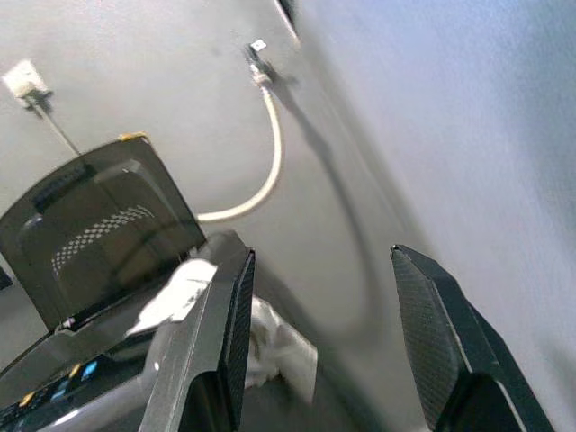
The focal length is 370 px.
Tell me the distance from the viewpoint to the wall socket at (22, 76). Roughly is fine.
0.98 meters
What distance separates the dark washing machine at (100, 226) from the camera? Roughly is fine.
0.81 meters
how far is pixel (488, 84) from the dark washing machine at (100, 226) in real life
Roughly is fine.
0.81 meters
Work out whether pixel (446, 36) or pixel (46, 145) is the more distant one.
pixel (46, 145)
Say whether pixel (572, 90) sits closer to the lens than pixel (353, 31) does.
yep
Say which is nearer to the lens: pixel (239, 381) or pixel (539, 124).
pixel (239, 381)
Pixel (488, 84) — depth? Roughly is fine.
0.20 meters
